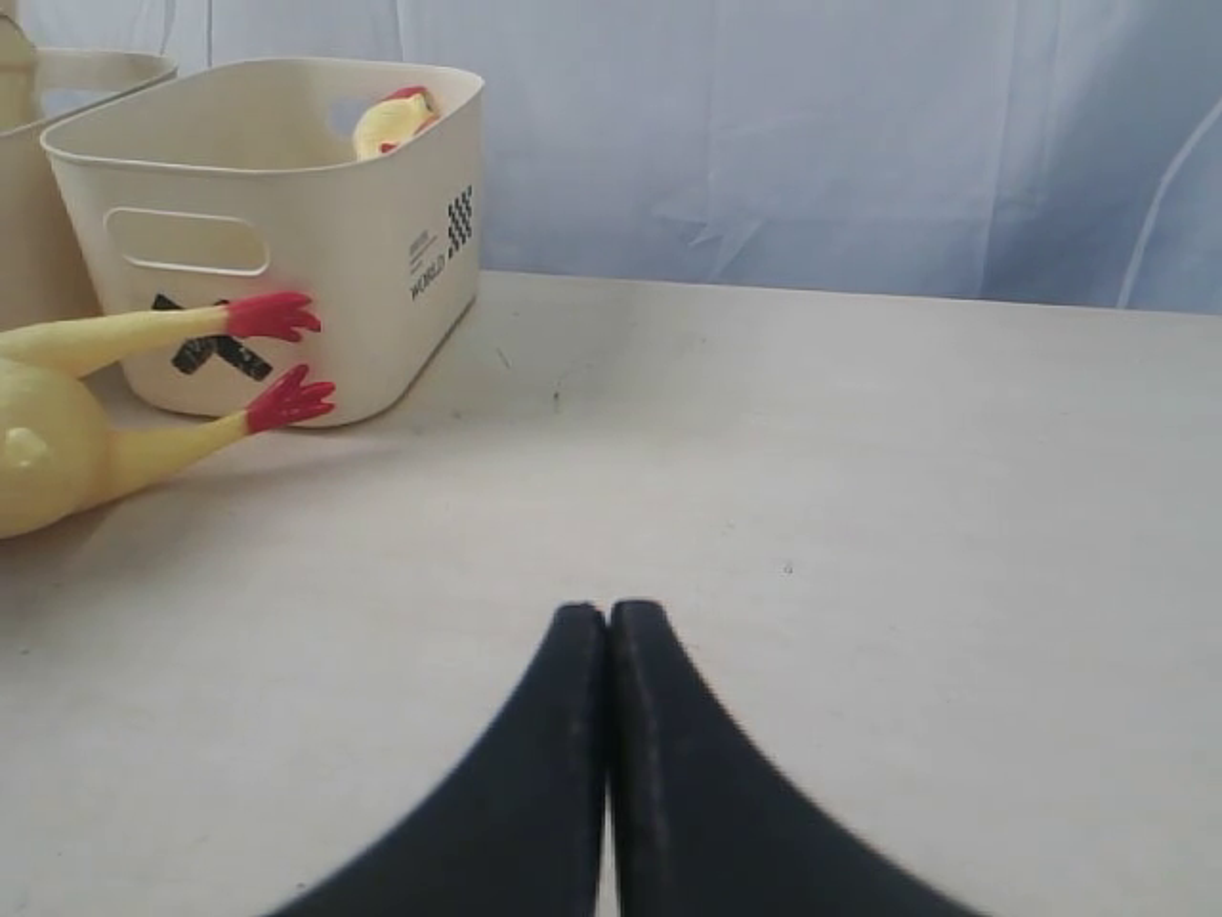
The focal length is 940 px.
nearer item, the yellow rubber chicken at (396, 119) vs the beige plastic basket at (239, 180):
beige plastic basket
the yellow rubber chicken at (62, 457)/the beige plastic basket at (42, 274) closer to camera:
yellow rubber chicken
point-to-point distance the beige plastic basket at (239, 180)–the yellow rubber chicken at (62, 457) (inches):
5
